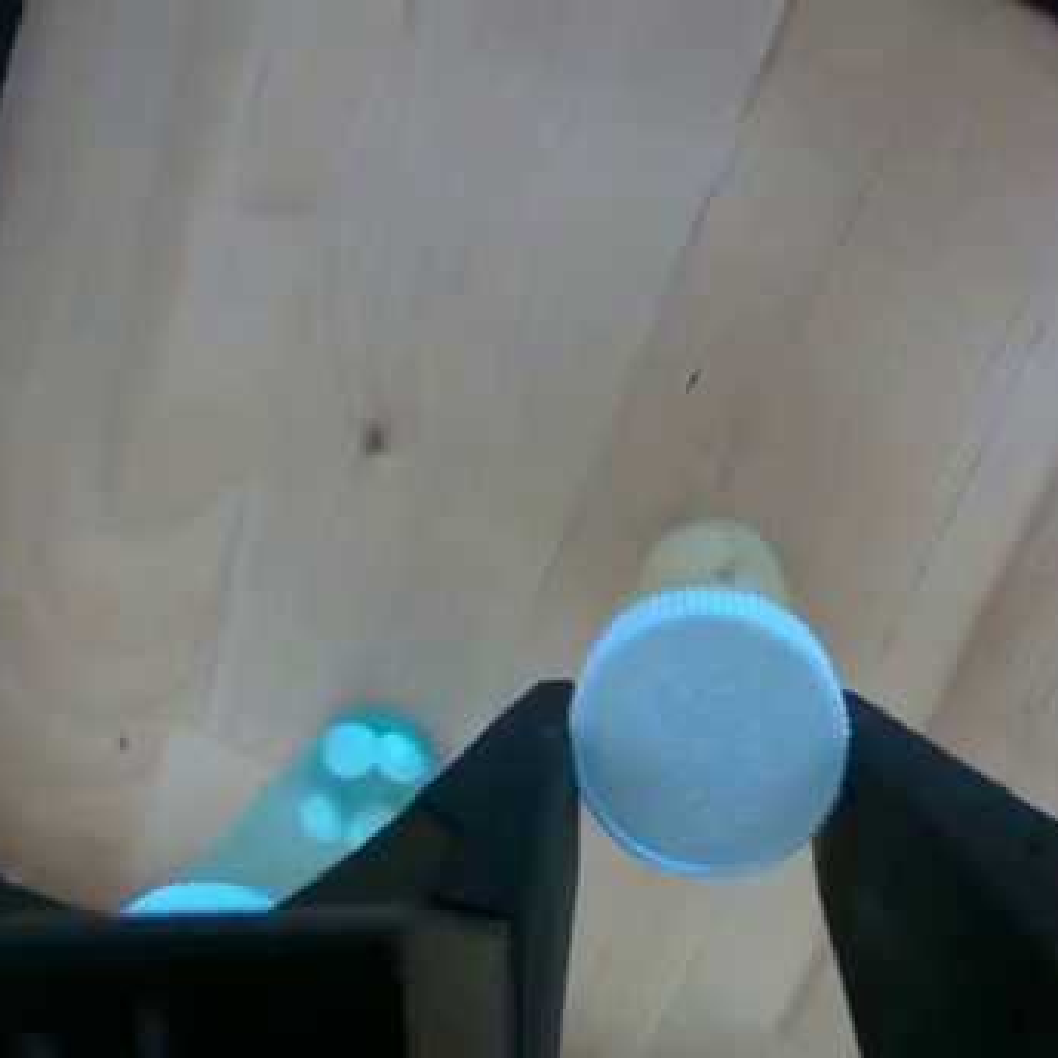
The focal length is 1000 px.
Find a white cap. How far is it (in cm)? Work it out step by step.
Position in the image: (711, 724)
Endpoints: (708, 588), (708, 875)
Apparent size = 875 − 588 = 287 px
True size ≈ 2.5 cm
Depth = focal length × true size / apparent size = 1000 × 2.5 / 287 = 8.7 cm
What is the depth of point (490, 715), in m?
0.155
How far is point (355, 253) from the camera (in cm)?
13.8
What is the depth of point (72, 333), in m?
0.144
